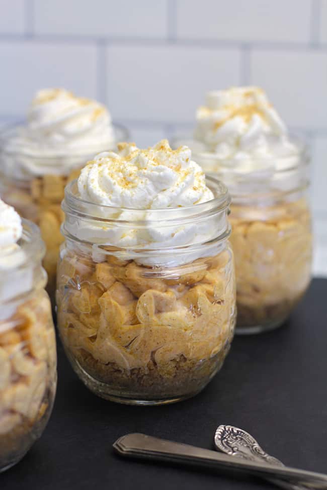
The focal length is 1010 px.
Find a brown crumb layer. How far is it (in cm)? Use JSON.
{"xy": [154, 375], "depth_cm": 43.9}
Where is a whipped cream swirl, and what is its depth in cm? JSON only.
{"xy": [147, 204], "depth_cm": 43.3}
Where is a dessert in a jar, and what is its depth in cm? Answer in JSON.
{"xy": [145, 275], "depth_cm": 42.8}
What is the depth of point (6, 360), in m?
0.379
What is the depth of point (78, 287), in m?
0.440
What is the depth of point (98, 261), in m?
0.436
